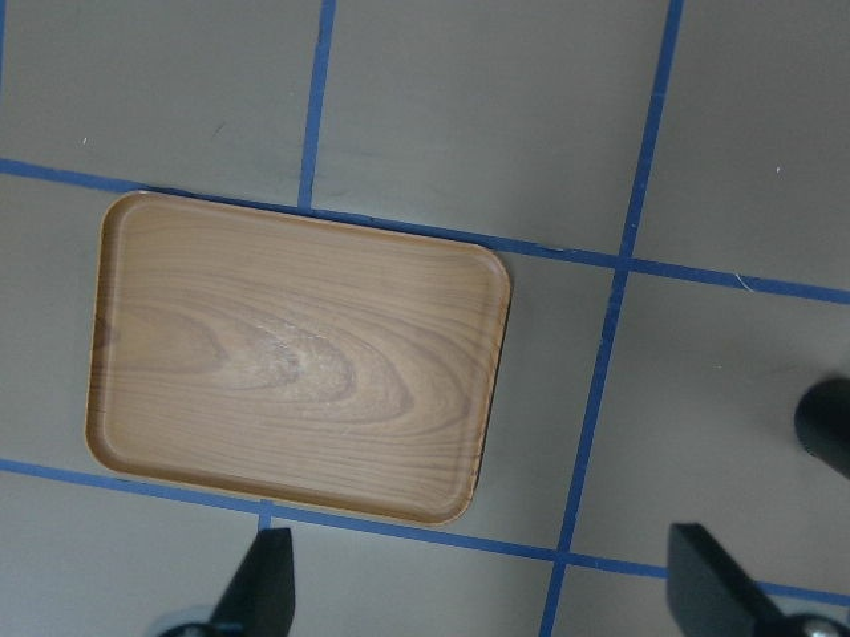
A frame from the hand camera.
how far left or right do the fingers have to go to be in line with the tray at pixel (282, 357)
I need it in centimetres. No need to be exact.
left 13

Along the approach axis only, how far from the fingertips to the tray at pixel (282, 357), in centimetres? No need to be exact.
32

